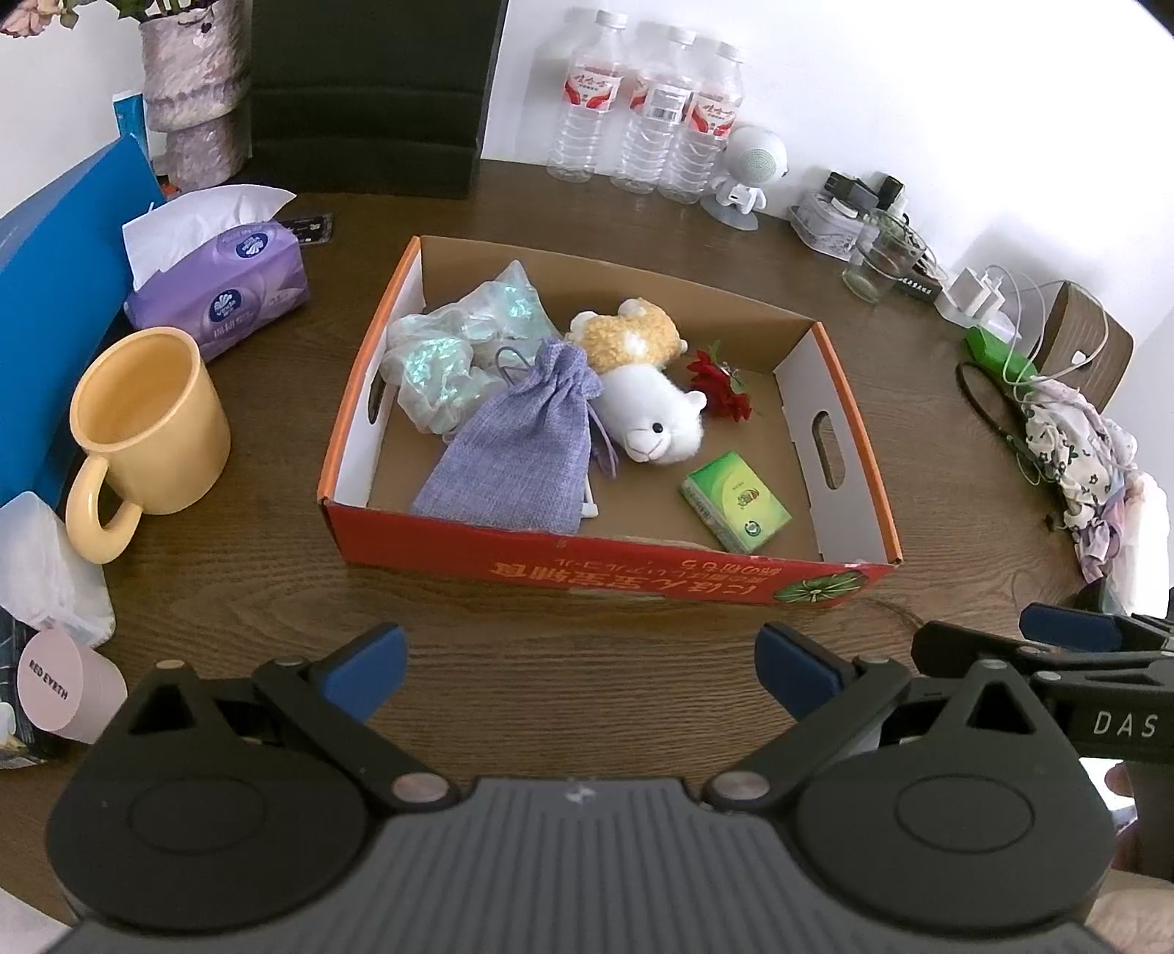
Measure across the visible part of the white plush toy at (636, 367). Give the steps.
Real span ≈ 10.8 cm
Opposite edges: (617, 315), (672, 463)
Span in the image = sqrt((672 - 617)^2 + (463 - 315)^2) = 158 px
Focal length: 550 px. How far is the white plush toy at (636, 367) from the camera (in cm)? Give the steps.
Depth = focal length * real span / span in the image = 550 * 10.8 / 158 = 37.6 cm
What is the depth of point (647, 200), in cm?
61.2
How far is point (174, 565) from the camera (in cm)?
26.5
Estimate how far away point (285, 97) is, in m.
0.384
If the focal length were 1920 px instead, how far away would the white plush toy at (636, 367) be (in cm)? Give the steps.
Depth = focal length * real span / span in the image = 1920 * 10.8 / 158 = 131.2 cm
